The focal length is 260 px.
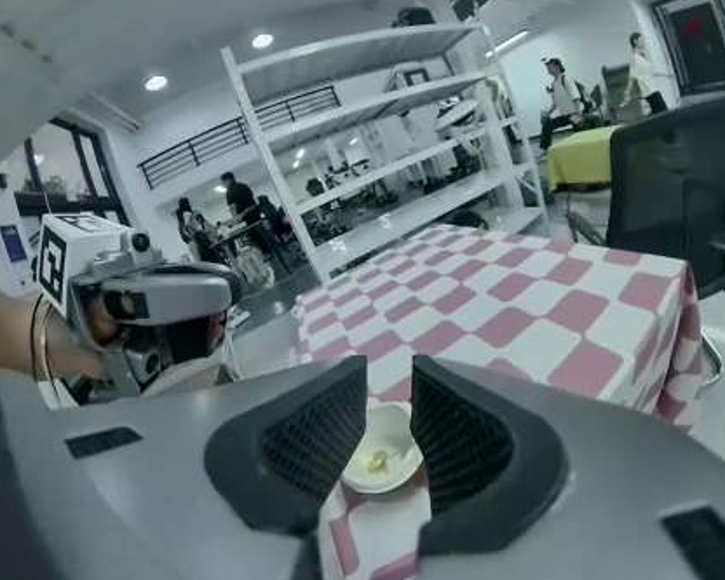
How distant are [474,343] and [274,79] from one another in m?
1.84

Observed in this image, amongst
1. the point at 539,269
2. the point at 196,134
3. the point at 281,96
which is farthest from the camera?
the point at 196,134

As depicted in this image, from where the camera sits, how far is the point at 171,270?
0.21 m

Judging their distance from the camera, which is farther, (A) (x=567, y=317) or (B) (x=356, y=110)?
(B) (x=356, y=110)

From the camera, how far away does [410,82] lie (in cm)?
143.6

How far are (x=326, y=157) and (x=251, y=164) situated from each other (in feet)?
6.93

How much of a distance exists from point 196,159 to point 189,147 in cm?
37.3

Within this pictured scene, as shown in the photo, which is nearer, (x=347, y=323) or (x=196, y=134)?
(x=347, y=323)

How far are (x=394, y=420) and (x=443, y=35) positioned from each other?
2.39 meters

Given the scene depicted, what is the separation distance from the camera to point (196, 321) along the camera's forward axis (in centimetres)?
22.0

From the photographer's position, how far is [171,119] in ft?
16.83

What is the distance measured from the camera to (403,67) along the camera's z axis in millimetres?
1404

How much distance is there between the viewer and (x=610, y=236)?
516 mm

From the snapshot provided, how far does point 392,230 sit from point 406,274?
3.307 ft

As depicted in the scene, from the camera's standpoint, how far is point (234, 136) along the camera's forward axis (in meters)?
6.05

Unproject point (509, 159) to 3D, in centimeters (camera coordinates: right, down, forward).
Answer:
(149.0, -127.2, 217.6)

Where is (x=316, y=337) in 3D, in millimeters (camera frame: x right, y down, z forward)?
(-109, 113, 636)

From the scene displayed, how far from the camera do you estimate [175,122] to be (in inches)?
205.01

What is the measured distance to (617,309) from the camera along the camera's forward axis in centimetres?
28.5

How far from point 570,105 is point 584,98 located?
0.833 feet

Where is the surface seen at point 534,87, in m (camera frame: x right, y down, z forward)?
(3.479, -3.949, 3.622)

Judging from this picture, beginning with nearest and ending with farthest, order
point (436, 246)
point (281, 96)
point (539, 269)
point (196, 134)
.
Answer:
point (539, 269) → point (436, 246) → point (281, 96) → point (196, 134)

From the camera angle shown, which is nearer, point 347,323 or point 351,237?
point 347,323
